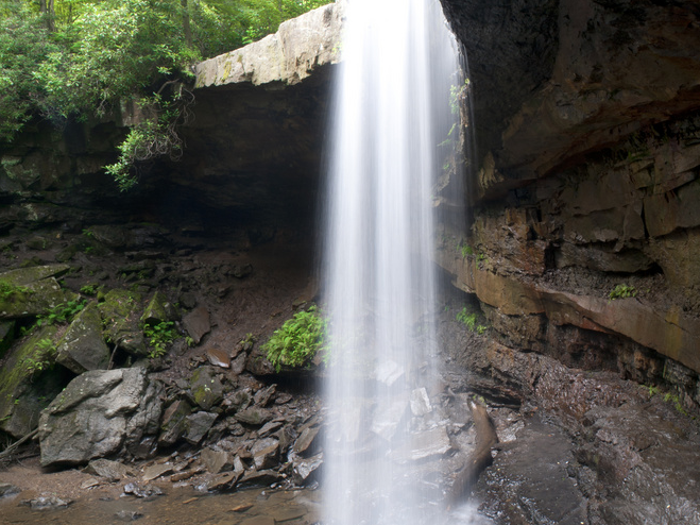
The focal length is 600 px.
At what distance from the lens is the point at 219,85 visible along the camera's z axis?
35.7 feet

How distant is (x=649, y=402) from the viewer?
630 cm

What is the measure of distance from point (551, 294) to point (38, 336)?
954 centimetres

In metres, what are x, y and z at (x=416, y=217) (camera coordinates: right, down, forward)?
(1.19, -0.83, 11.49)

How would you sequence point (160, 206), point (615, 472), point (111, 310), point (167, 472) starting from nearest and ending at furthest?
1. point (615, 472)
2. point (167, 472)
3. point (111, 310)
4. point (160, 206)

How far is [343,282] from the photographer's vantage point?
43.7 ft

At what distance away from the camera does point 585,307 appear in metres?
7.15

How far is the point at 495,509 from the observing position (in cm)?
653

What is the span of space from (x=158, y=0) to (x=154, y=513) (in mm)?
9062

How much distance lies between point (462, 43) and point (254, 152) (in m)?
6.85

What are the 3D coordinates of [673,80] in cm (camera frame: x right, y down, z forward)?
(235, -133, 462)

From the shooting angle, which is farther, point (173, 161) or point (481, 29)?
point (173, 161)

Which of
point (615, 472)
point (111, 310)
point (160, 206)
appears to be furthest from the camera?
point (160, 206)

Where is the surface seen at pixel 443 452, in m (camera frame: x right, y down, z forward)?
(1.20, 2.56, 8.09)

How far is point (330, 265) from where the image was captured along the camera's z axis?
544 inches

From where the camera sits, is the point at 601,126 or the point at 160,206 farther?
the point at 160,206

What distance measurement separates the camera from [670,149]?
5.50 m

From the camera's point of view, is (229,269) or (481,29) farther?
(229,269)

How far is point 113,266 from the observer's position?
14048 millimetres

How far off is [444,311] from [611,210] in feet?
17.5

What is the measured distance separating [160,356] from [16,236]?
5020 mm

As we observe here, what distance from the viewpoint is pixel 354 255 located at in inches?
509

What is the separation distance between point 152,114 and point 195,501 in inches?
295
